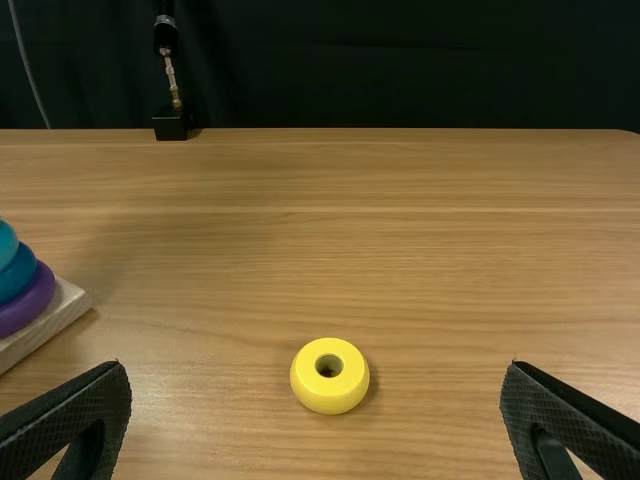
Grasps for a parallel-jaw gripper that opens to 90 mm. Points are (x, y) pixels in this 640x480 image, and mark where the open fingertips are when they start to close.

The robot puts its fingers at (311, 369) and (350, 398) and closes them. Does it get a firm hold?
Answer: No

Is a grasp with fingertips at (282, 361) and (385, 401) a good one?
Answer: Yes

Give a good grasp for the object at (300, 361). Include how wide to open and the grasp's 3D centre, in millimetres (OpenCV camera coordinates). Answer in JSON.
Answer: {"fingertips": [[274, 380], [384, 385]], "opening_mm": 70, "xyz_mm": [10, 90, 247]}

